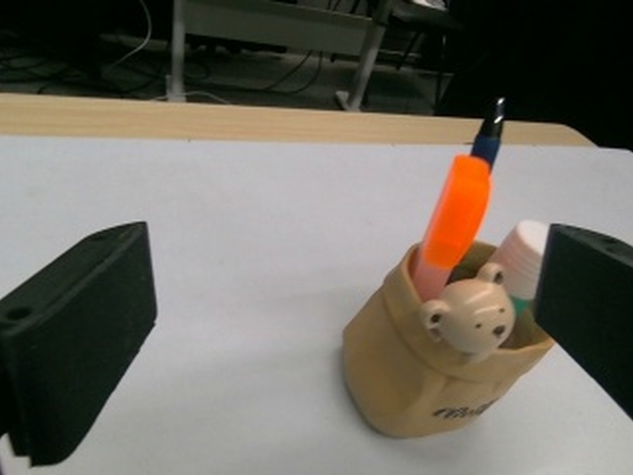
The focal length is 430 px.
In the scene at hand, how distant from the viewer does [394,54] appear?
7.373 ft

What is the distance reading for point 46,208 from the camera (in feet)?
0.869

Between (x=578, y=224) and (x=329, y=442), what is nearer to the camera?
(x=329, y=442)

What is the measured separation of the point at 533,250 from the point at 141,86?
5.681ft

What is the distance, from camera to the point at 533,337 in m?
0.198

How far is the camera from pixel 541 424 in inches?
9.46

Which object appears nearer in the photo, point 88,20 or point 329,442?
point 329,442

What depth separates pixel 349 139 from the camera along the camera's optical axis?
46.1 centimetres

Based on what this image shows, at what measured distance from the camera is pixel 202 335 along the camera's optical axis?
229mm

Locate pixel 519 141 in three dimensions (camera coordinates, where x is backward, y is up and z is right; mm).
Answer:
(-557, 125, 264)

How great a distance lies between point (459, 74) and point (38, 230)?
141.7 centimetres

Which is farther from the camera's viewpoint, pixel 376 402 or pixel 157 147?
pixel 157 147

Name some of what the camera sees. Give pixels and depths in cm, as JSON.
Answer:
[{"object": "blue pen", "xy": [489, 139], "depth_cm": 17.7}, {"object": "orange highlighter", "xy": [450, 224], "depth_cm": 16.1}]

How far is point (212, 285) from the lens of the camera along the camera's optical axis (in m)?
0.253

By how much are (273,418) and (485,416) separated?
0.118m

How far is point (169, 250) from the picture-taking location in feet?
0.869

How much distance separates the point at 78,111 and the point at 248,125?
15.2cm

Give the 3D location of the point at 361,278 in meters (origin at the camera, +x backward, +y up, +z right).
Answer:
(-0.289, -0.027, 0.030)
